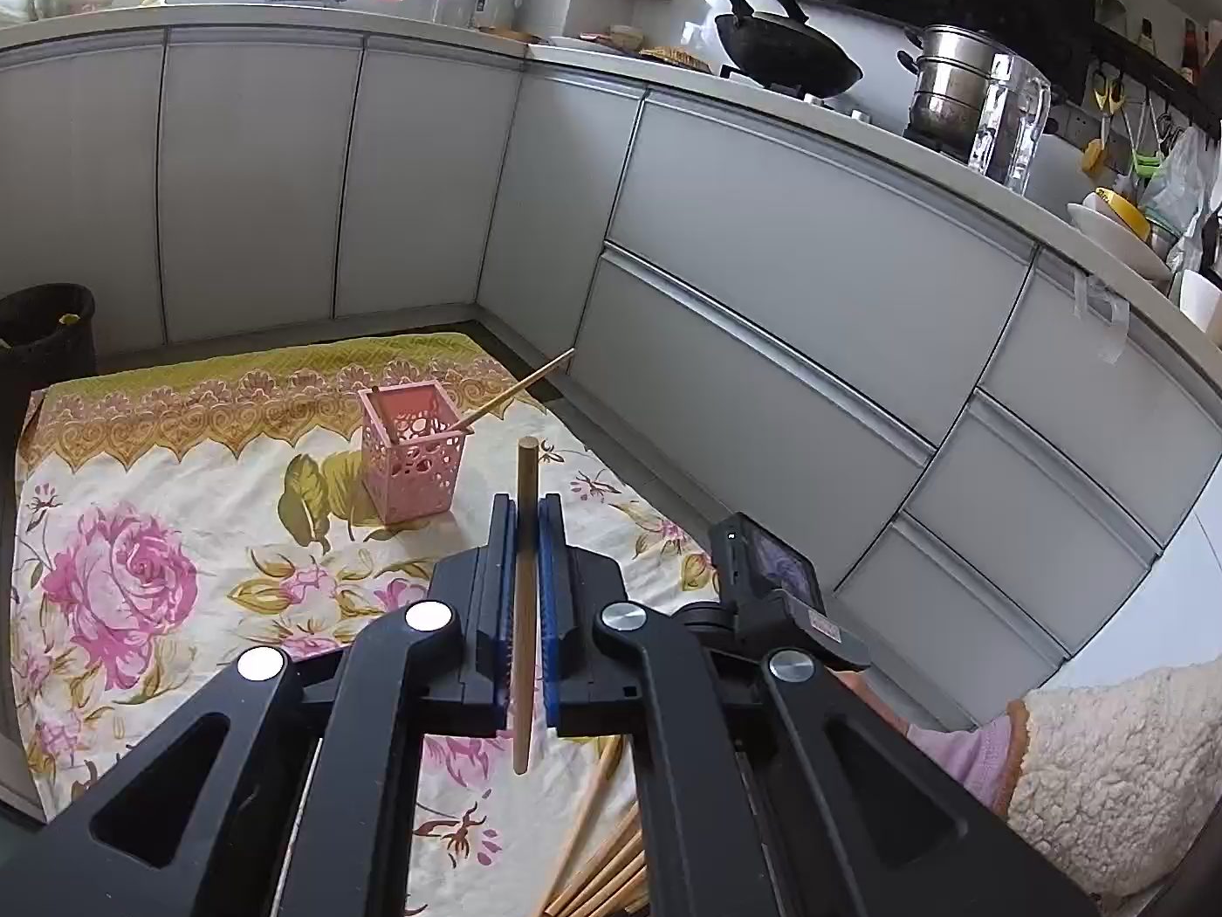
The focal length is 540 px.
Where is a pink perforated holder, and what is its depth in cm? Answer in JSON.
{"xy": [411, 457], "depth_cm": 43.3}
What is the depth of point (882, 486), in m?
0.688
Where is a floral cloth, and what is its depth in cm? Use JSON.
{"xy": [198, 516], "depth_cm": 40.1}
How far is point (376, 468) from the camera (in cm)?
45.3
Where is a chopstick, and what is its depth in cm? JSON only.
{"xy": [610, 756], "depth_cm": 31.4}
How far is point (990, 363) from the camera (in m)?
0.530
